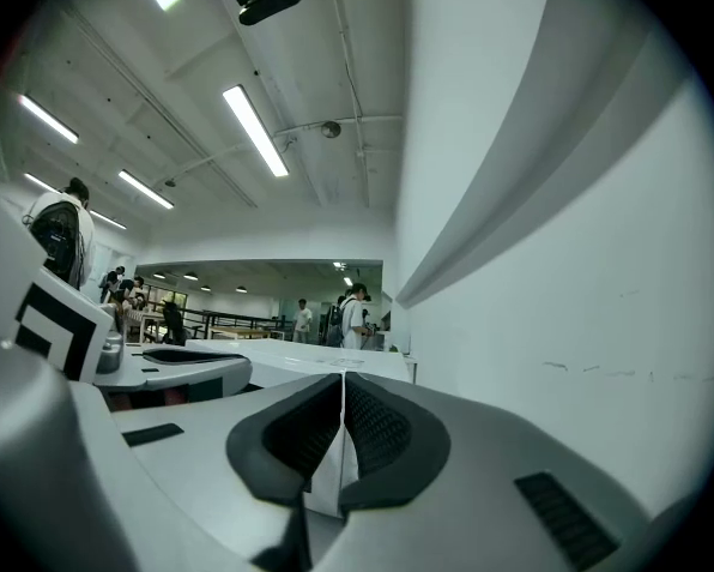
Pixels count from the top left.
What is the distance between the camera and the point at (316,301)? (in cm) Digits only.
466.6
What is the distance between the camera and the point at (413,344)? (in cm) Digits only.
193.8
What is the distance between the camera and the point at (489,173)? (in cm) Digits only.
39.5
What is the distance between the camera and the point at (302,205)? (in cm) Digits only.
318.9
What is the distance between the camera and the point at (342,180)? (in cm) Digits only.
258.0
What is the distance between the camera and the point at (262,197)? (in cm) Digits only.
308.7
